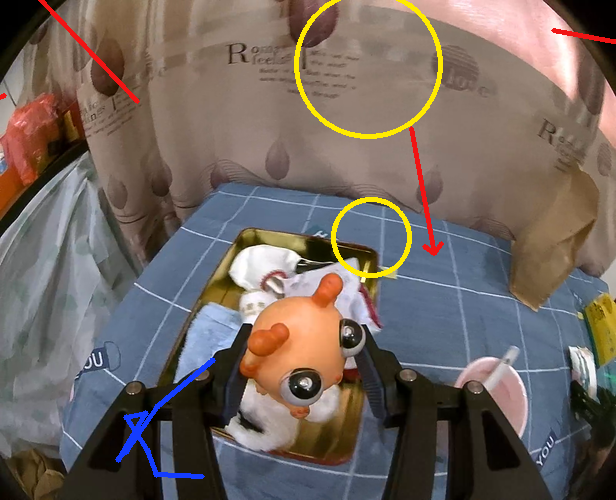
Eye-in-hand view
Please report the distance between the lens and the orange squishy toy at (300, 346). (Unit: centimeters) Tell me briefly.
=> Depth: 8.6 centimeters.
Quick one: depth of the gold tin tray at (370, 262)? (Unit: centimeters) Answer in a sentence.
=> I'd say 27.6 centimeters.
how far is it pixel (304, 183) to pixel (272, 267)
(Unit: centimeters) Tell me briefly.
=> About 21.6 centimeters apart.
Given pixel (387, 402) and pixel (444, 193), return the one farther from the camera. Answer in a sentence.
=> That's pixel (444, 193).
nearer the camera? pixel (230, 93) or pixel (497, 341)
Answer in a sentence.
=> Pixel (497, 341) is closer to the camera.
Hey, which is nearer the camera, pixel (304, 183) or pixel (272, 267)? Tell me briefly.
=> Pixel (272, 267), I think.
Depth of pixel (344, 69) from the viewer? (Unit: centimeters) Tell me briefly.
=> Approximately 24.7 centimeters.
